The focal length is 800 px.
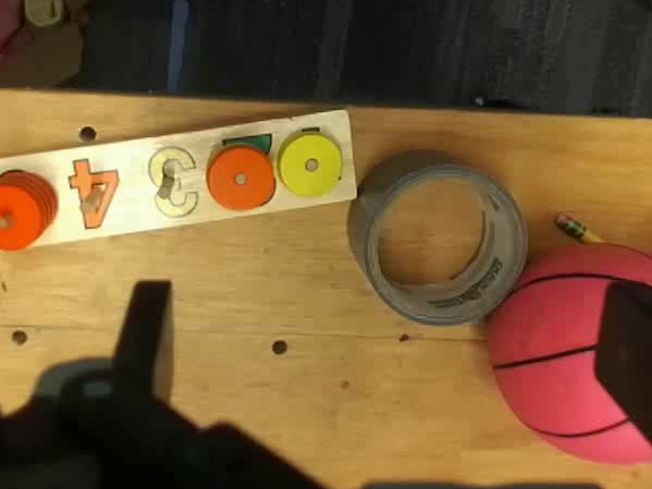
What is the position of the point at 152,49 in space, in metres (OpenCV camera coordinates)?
(-0.288, -0.325, 1.291)

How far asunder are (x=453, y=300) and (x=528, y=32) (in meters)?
1.013

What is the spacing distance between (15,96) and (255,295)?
18.4cm

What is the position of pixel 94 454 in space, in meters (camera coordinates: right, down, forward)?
(-0.031, 0.028, 0.104)

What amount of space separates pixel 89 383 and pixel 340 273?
383mm

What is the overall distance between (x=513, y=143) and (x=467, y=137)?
0.028 m

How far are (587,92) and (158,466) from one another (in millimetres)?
1443

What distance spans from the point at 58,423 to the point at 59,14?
1.207 meters

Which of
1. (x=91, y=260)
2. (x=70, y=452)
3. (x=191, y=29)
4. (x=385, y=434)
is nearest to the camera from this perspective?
(x=70, y=452)

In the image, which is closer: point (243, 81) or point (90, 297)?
point (90, 297)

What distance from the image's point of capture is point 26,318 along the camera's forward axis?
0.472 m

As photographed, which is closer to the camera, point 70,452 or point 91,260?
point 70,452

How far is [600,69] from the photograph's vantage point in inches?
55.71

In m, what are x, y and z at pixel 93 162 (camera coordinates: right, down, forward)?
(-0.132, -0.046, 0.438)

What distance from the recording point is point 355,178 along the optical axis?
18.87 inches

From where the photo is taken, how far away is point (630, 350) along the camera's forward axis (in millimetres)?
159

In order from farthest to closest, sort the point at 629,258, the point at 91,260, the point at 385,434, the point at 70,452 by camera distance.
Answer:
1. the point at 385,434
2. the point at 91,260
3. the point at 629,258
4. the point at 70,452

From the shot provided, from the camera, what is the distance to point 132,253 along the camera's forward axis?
472mm

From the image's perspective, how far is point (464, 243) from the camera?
19.69 inches

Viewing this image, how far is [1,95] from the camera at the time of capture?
1.423 ft

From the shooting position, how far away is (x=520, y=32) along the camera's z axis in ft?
4.505

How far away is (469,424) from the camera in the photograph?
0.536 metres

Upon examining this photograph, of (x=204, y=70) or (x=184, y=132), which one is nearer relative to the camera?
(x=184, y=132)
